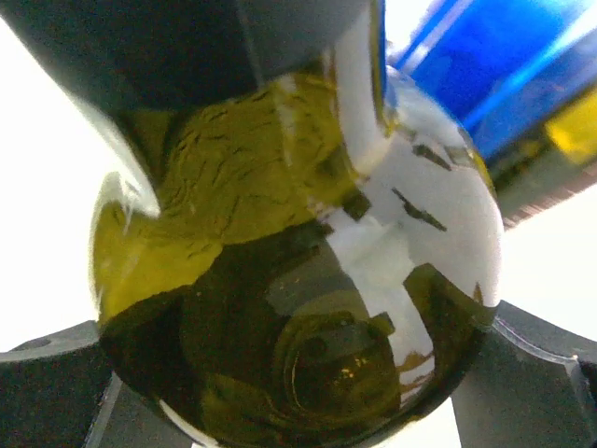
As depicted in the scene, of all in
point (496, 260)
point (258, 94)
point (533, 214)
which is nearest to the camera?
point (258, 94)

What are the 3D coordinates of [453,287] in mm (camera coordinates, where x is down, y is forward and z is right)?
(13, 79, 32)

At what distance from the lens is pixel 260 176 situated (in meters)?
0.07

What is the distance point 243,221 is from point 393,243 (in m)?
0.03

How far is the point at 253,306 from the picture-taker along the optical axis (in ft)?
0.24

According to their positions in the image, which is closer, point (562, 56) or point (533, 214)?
point (562, 56)

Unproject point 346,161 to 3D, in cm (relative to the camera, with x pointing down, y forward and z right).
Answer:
(-1.1, 7.4, 0.9)

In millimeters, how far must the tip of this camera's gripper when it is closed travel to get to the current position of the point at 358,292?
74

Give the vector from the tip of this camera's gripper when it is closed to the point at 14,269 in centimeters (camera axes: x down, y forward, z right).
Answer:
(0.4, 6.5, -15.0)

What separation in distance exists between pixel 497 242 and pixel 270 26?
0.07m

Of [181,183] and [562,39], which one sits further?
[562,39]

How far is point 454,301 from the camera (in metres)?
0.08

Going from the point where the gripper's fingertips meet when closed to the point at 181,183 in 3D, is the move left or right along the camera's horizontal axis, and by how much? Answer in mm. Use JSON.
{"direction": "left", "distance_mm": 32}

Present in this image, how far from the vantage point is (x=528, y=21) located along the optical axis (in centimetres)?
14.9

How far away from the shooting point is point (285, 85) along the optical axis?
0.07 metres

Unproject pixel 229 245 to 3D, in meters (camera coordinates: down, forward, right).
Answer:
(0.004, 0.075, -0.012)

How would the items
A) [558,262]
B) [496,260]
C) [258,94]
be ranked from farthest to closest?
[558,262] → [496,260] → [258,94]

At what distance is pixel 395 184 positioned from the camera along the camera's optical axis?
76mm

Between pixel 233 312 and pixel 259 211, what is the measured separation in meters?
0.02

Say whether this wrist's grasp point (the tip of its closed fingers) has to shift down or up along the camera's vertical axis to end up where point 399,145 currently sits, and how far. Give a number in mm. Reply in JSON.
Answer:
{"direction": "up", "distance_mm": 34}

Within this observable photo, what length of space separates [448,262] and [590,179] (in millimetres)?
181

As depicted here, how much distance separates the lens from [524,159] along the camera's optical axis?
8.39 inches

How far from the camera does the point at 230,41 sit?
6.2 cm

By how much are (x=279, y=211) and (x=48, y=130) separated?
0.23 metres

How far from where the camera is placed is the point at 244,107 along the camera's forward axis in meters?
0.07

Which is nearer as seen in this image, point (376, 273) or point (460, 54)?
point (376, 273)
